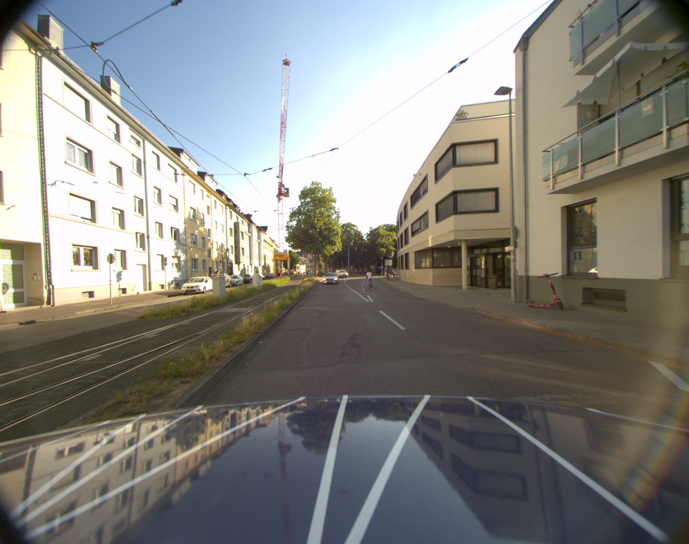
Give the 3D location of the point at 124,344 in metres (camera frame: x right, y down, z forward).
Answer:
(-5.58, 1.76, 6.09)

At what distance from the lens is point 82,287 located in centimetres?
1419

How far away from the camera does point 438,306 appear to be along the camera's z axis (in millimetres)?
9801

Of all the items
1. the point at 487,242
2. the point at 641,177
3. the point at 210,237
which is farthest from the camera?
the point at 210,237

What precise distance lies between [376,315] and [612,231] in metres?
7.00

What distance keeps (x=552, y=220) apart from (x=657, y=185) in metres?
2.73

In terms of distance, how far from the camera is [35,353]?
5304 mm

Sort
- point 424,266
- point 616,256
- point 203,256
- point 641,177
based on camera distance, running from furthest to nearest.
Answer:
point 203,256
point 424,266
point 616,256
point 641,177

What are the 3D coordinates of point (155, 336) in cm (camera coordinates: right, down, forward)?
(-539, 174, 685)

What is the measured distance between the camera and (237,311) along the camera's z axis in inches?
417

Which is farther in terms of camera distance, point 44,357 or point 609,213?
point 609,213

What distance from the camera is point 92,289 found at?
14.8m

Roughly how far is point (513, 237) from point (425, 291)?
258 inches

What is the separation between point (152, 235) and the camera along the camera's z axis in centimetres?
2088

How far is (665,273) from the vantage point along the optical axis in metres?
5.72

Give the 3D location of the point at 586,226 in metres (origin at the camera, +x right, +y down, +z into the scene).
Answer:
(7.57, -1.51, 7.62)

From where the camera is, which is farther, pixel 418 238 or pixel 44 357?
pixel 418 238

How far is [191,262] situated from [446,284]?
27.2 meters

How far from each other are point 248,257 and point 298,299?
46.0 m

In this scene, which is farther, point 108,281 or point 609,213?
point 108,281

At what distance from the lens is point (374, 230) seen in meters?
74.3

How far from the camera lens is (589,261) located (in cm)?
758

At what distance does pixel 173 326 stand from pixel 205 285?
14392 mm
